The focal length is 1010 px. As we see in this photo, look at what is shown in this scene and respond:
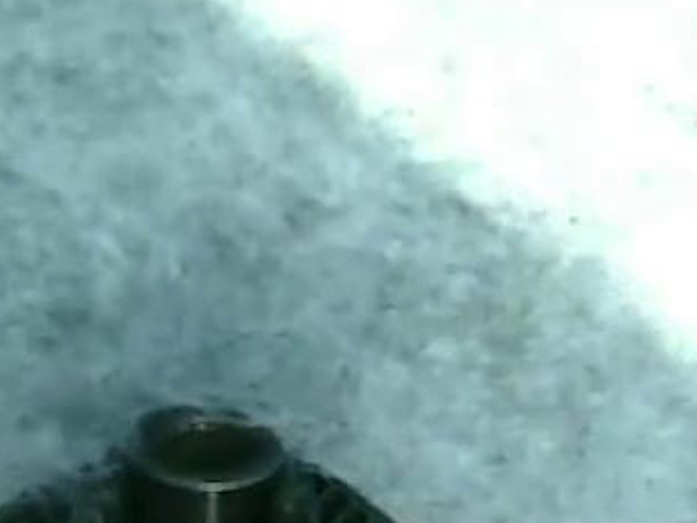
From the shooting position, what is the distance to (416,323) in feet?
0.38

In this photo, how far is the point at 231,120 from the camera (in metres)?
0.11

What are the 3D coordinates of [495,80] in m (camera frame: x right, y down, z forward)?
(0.015, -0.018, 0.107)

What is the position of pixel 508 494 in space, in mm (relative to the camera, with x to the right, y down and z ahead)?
(19, 28, 126)

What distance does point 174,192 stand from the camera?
0.354ft

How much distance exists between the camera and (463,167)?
110 mm

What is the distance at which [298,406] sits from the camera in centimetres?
11.9

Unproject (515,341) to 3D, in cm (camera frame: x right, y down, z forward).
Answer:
(1.9, 0.9, 11.8)

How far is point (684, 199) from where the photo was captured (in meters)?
0.11

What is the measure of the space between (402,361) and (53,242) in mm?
42

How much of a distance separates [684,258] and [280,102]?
4.7cm

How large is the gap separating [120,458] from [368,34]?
5.7cm

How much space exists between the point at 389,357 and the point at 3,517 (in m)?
0.05

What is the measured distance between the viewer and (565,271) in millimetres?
115

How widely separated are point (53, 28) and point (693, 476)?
9.0 centimetres

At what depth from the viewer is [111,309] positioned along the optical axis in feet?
0.37

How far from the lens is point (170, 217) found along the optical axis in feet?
0.36

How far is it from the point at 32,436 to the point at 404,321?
46 mm
